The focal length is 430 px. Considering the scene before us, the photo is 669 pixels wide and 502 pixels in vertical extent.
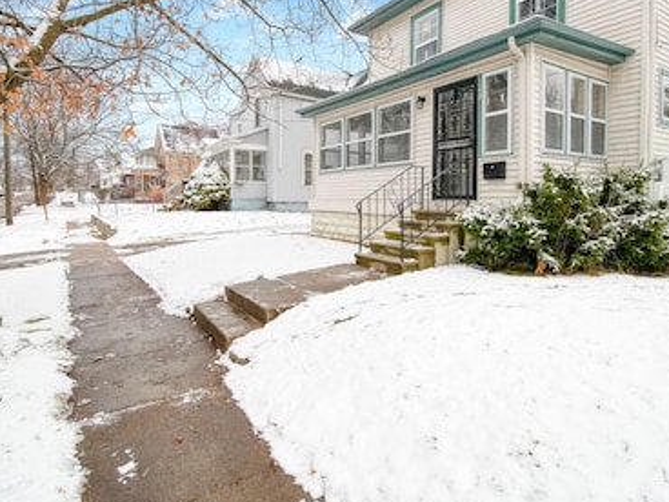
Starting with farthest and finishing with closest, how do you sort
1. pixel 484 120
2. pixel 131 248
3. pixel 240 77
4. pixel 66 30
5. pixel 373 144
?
pixel 131 248, pixel 373 144, pixel 484 120, pixel 240 77, pixel 66 30

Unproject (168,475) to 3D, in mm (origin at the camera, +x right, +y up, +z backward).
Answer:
(-970, -1292, -2738)

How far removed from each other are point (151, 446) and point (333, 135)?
9.22m

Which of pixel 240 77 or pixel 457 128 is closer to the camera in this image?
pixel 240 77

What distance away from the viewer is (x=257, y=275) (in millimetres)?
6707

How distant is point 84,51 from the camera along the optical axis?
550 cm

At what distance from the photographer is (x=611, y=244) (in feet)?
18.1

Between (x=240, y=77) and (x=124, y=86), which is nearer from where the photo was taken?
(x=124, y=86)

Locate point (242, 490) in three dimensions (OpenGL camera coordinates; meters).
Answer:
(-0.50, -1.31, -2.59)

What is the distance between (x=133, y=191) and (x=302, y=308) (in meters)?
47.5

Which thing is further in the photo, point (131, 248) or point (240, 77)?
point (131, 248)

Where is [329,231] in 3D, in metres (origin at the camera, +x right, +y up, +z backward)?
(-0.08, 0.56, -10.84)

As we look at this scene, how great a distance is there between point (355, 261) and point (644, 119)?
217 inches

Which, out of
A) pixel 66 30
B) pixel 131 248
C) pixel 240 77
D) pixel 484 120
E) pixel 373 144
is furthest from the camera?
pixel 131 248

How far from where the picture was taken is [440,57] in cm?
735

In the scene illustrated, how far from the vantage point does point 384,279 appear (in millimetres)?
5965

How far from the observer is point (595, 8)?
290 inches

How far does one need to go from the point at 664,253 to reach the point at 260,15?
6200 mm

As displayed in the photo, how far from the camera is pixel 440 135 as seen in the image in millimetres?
8088

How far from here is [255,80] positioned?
5983mm

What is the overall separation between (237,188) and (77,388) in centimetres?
1777

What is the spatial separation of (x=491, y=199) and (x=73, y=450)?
6.43 meters

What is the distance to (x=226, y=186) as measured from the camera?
2083 centimetres
